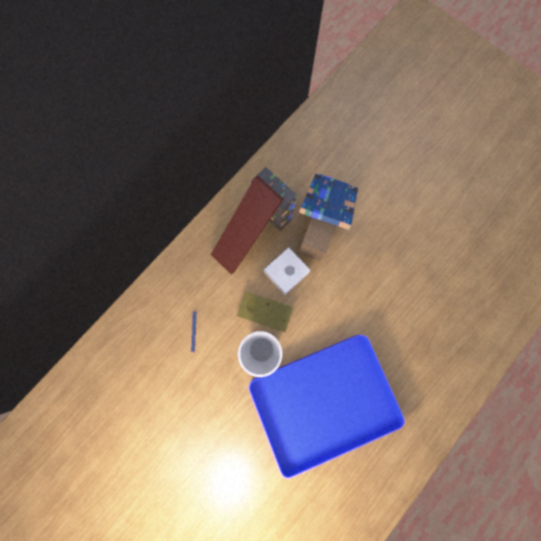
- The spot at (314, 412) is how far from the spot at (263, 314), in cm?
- 22.8 centimeters
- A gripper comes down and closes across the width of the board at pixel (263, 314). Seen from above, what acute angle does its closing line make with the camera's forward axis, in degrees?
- 18 degrees
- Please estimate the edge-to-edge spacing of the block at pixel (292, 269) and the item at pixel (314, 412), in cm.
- 13.8 centimeters
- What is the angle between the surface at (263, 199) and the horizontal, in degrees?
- 46 degrees
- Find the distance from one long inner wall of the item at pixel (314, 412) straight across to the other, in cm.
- 19.1 centimeters
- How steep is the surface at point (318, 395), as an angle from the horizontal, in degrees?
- 0 degrees
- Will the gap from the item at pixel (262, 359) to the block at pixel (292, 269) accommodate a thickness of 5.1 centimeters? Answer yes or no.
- Yes
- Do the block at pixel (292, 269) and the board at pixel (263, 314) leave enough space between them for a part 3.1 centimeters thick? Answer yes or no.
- No
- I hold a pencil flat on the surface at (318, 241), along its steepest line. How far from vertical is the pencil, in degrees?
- 90 degrees
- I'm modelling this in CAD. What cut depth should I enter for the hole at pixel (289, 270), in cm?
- 1.9 centimeters
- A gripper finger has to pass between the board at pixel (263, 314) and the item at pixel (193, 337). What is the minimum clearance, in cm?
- 8.8 centimeters
